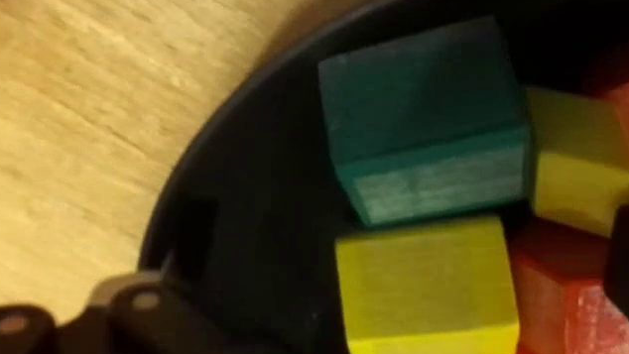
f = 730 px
What's the camera's distance to the spot at pixel (157, 239) in cm? Roughly 15.7 centimetres from the viewpoint.
How far into the scene is the spot at pixel (253, 278), counting from the camera in cm? Close to 19.9 centimetres.
Distance between the spot at pixel (296, 333) and the spot at pixel (157, 239) please
Measure in cm. It comes to 7.1 centimetres.
From the spot at pixel (253, 278), how far is the spot at pixel (76, 233) in cm? Straight line: 6.2 centimetres.
The spot at pixel (296, 333) — depth in cm? Somewhere near 21.3 centimetres.
From the spot at pixel (114, 69), how far is the spot at pixel (580, 123) in cm? About 12.0 centimetres.
Could you check if the spot at pixel (76, 233) is closer to the camera than 30 centimetres? Yes
